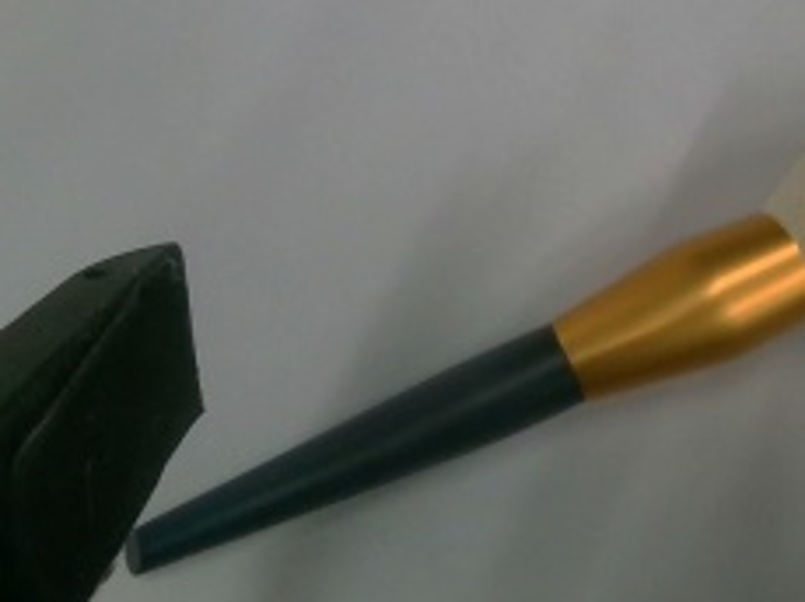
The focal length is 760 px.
(1) For a two-finger grasp, how wide is the gold ferrule at (719,292) (metres)? Tell me briefly.
Solution: Close to 0.02 meters.
(2) How far from the camera would you say the gold ferrule at (719,292) is (metres)? Tell me briefly.
Solution: It's about 0.14 meters away.
(3) Estimate the actual length of the gold ferrule at (719,292). In metres, please. Tell me briefly.
Solution: I'd say 0.05 meters.
